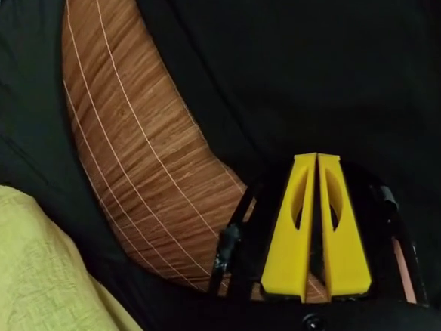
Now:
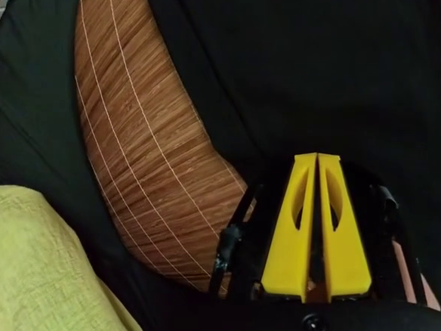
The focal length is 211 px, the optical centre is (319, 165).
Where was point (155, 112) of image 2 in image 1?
[149, 117]
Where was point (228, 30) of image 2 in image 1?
[222, 30]
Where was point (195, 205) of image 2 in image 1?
[194, 209]
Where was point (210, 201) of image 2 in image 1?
[209, 205]
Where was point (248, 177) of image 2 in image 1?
[247, 178]
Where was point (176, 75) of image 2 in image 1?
[169, 79]
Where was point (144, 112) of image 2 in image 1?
[137, 117]
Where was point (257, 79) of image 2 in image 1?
[253, 81]
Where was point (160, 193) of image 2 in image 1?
[158, 199]
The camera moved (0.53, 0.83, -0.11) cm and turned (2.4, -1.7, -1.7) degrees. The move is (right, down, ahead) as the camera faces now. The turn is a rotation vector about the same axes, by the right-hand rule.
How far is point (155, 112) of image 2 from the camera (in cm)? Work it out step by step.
Same point in image 1: (149, 117)
Lens distortion: too large to triangulate
Depth by eye ≈ 16.7 cm
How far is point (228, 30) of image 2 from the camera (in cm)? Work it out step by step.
Same point in image 1: (222, 30)
Lens distortion: too large to triangulate
Depth by eye ≈ 13.7 cm
